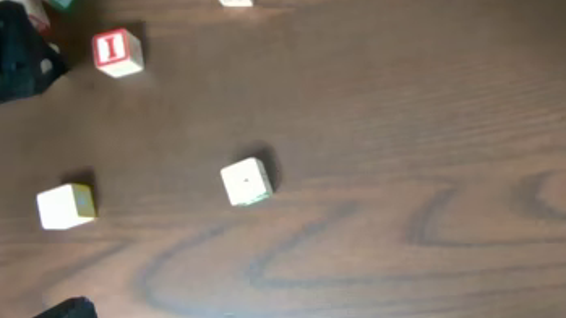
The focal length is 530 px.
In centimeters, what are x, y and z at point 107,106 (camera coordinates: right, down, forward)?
(-15.6, -4.8, 49.8)

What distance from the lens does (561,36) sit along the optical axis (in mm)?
422

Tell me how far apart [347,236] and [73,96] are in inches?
11.07

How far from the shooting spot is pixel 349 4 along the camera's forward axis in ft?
1.526

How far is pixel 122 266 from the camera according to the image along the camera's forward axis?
0.474 metres

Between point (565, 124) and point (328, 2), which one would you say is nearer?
point (565, 124)

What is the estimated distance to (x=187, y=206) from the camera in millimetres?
469

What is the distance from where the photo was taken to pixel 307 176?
45.1cm

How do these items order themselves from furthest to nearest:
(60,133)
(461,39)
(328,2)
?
(60,133)
(328,2)
(461,39)

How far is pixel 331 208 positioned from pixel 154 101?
187 millimetres

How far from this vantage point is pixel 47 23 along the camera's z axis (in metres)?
0.521

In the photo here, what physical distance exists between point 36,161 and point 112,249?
110 mm

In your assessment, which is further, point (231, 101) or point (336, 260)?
point (231, 101)

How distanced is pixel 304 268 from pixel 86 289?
18.9cm

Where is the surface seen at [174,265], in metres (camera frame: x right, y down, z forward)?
(-0.090, 0.090, 0.464)

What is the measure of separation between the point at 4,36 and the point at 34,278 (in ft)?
0.687

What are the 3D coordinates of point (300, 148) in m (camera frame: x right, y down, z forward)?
(0.017, -0.009, 0.456)

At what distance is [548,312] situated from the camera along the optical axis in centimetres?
39.6

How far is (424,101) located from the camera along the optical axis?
1.441 ft

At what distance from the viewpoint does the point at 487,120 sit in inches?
16.75

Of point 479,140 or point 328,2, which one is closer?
point 479,140

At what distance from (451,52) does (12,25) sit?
0.343 meters

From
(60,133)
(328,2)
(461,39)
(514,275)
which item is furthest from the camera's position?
(60,133)
